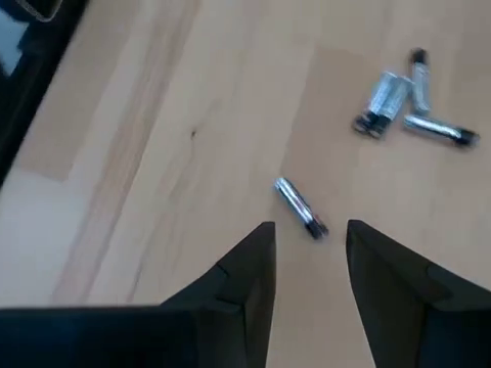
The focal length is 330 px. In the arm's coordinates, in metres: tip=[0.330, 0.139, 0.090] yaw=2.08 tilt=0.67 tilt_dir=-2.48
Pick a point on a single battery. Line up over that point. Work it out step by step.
Single battery: pixel (298, 209)
Spot straight below the gripper: (315, 259)
Offset right in the picture: about -0.009 m
Offset up in the picture: about 0.028 m
Picture right, in the arm's axes = (cos(yaw), sin(yaw)) = (cos(2.08), sin(2.08)) = (-0.487, 0.873)
Picture up, in the arm's axes = (-sin(yaw), cos(yaw)) = (-0.873, -0.487)
Move = offset right * picture right + offset up * picture up = -0.009 * (-0.487, 0.873) + 0.028 * (-0.873, -0.487) = (-0.020, -0.021) m
Goal = tip + move = (0.330, 0.139) + (-0.020, -0.021) = (0.310, 0.118) m
Distance to move = sqrt((-0.020)^2 + (-0.021)^2) = 0.029 m
Lined up before the move (within 0.02 m)? 0.029 >= 0.02, so no
